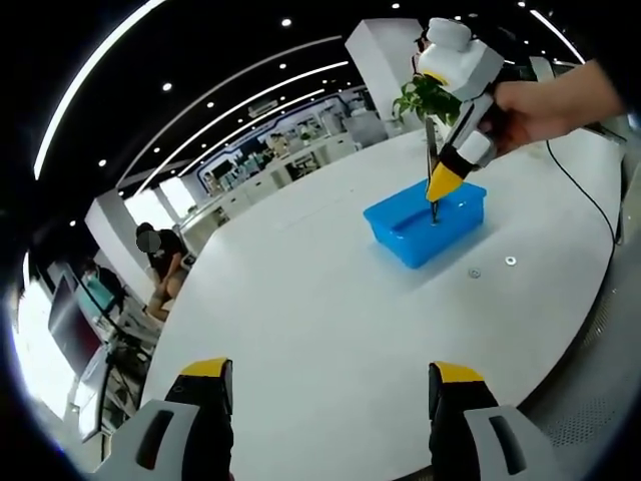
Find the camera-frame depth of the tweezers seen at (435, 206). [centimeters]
21.9 centimeters
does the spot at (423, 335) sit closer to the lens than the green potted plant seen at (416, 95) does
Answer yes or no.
Yes
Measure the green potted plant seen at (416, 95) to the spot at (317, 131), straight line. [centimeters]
494.7 centimeters
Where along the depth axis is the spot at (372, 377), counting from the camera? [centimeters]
18.4 centimeters
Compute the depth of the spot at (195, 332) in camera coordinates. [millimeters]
374 millimeters
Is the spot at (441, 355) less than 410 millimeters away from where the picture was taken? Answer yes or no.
Yes
